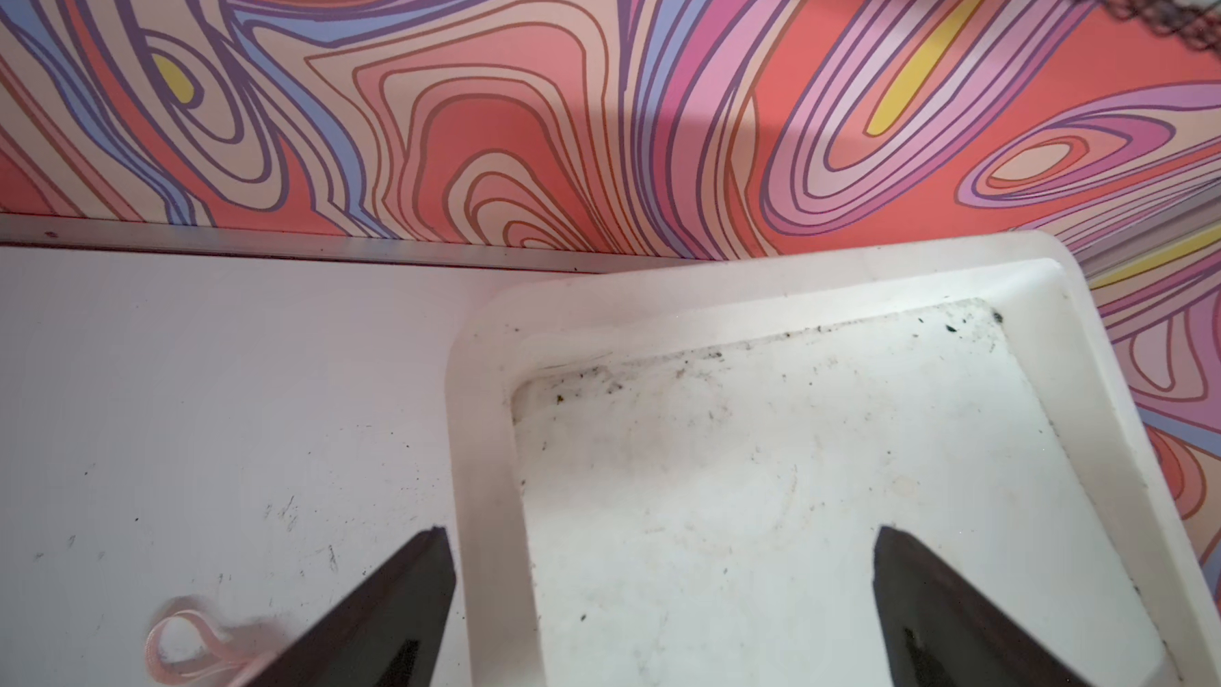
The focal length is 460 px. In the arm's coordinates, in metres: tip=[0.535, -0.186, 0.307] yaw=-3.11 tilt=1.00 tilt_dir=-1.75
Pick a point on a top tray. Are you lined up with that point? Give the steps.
Top tray: at (781, 271)
Where the gripper would land if lowered straight down: (608, 559)
Error right in the image ~ 0.050 m
Error up in the image ~ 0.082 m
Image right, in the arm's axes = (cos(yaw), sin(yaw)) = (cos(-3.11), sin(-3.11)) = (-1.000, -0.032)
Image up, in the arm's axes = (-sin(yaw), cos(yaw)) = (0.032, -1.000)
Move = error right * image right + error up * image up = 0.050 * (-1.000, -0.032) + 0.082 * (0.032, -1.000) = (-0.047, -0.084) m
Target = tip + move = (0.535, -0.186) + (-0.047, -0.084) = (0.488, -0.270) m
Distance to move = sqrt((-0.047)**2 + (-0.084)**2) = 0.096 m
Lined up (within 0.02 m)? 0.096 >= 0.02, so no
